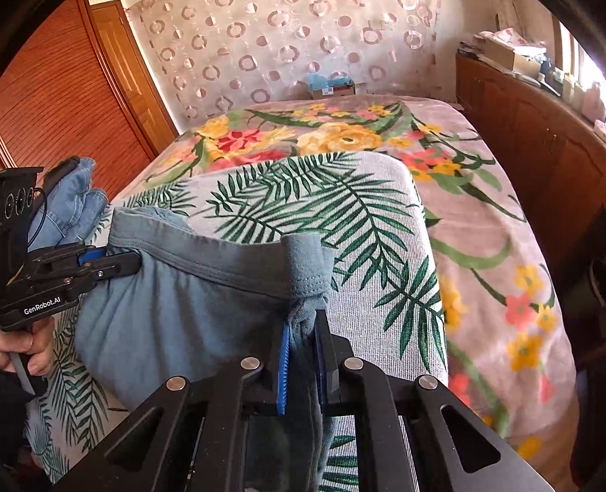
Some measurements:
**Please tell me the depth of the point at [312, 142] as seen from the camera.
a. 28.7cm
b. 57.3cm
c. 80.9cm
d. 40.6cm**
c.

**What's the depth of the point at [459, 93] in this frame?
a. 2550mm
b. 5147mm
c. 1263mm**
c.

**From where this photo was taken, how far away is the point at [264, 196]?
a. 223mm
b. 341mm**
a.

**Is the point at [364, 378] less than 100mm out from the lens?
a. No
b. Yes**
b.

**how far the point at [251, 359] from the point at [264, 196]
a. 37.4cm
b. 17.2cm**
b.

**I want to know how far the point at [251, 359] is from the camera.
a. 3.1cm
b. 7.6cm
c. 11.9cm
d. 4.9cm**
b.

